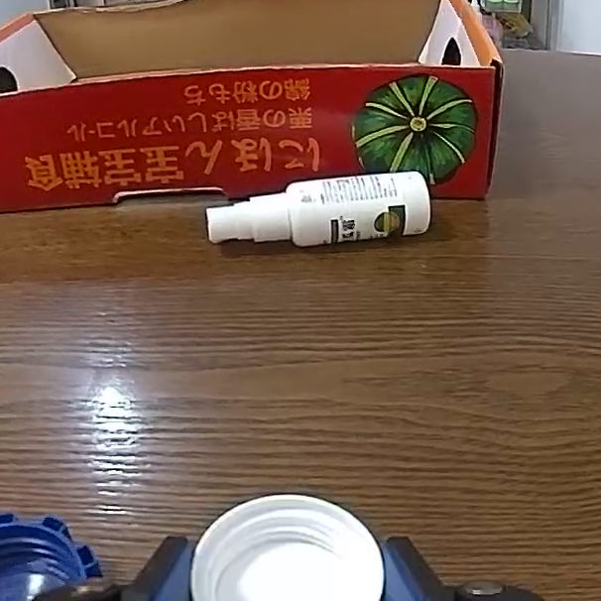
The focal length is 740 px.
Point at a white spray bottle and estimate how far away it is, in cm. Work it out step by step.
Pixel: (336, 211)
Endpoints: (206, 224), (431, 202)
Span in pixels = √((431 - 206)² + (224 - 202)²) = 226 px
Real span ≈ 9.9 cm
Depth = focal length · real span / span in pixels = 740 · 9.9 / 226 = 32.4 cm
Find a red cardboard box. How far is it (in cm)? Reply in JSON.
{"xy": [207, 132], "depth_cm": 34.4}
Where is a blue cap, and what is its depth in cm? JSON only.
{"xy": [9, 573], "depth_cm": 19.2}
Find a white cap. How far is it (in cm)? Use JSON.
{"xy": [287, 598], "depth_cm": 13.7}
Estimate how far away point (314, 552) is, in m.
0.145
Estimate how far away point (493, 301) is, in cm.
28.9
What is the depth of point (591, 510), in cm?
20.6
